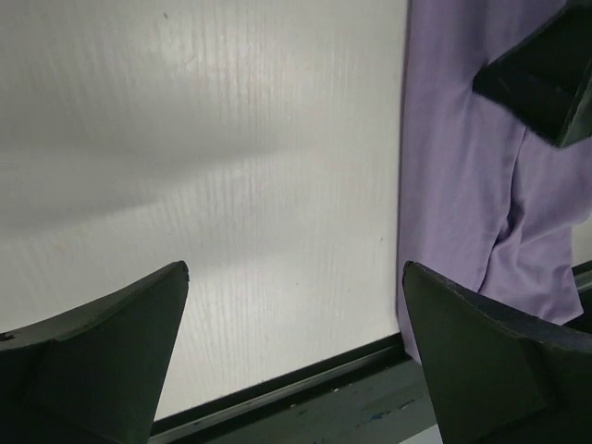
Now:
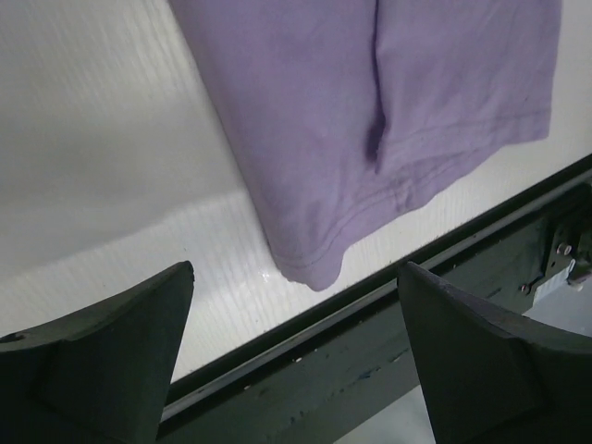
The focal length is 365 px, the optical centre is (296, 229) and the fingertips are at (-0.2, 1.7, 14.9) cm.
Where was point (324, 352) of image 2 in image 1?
[355, 388]
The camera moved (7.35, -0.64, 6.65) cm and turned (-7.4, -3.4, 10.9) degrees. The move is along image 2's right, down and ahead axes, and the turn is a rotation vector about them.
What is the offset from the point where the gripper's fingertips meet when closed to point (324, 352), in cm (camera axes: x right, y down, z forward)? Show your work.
Match in image 1: (355, 388)
Lens distortion: small
Without the rotation = (355, 388) rotated by (7.4, 3.4, -10.9) degrees = (398, 321)
Shift in x = 398 - 324 = 74 px
Pixels from centre = 398 - 296 = 102 px
Depth = (focal length · move right - pixels from centre · move ahead) / shift = (365 · 7.35 - 102 · 6.65) / 74 = (2682.75 - 678.3) / 74 = 2004.45 / 74 = 27.1 cm
Right of the camera = (x - centre x) · depth / focal length = (324 - 296) · 27.1 / 365 = 2.1 cm
Down from the camera = (y - centre y) · depth / focal length = (352 - 229) · 27.1 / 365 = 9.1 cm
Offset = (right, down, depth) - fingertips = (2.1, 9.1, 27.1) - (-0.2, 1.7, 14.9) = (2.3, 7.4, 12.2) cm
Between the fingers? no
